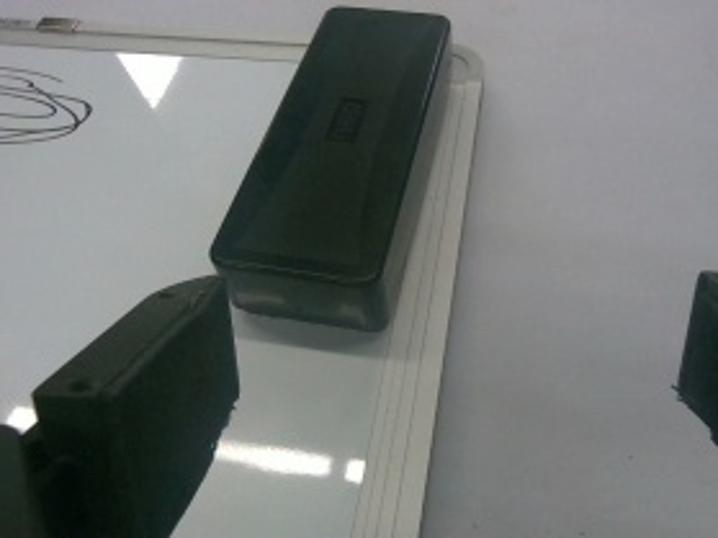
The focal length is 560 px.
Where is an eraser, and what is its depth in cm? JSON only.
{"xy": [338, 155], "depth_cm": 17.4}
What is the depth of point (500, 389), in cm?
16.8
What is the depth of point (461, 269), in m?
0.193
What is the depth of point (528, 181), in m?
0.215
